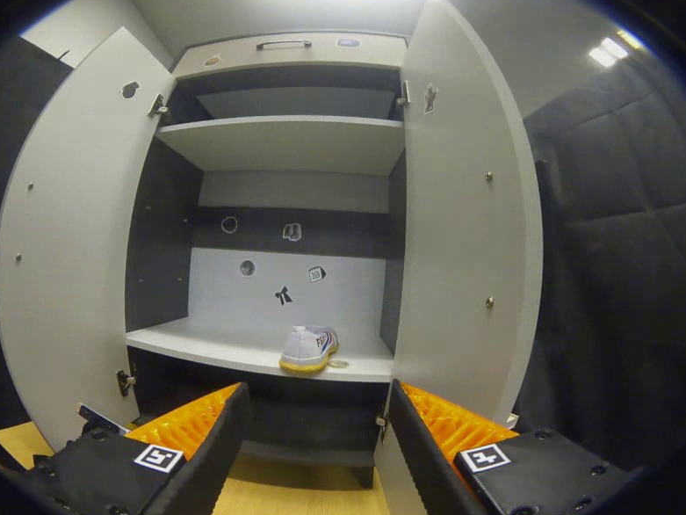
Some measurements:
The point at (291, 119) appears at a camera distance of 42cm.
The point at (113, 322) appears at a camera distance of 34cm.
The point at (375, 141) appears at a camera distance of 48cm.
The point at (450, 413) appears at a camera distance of 10cm.
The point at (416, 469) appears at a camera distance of 8cm.
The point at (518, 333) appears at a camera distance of 12cm.
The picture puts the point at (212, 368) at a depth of 60cm.
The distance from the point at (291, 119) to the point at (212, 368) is 66cm.
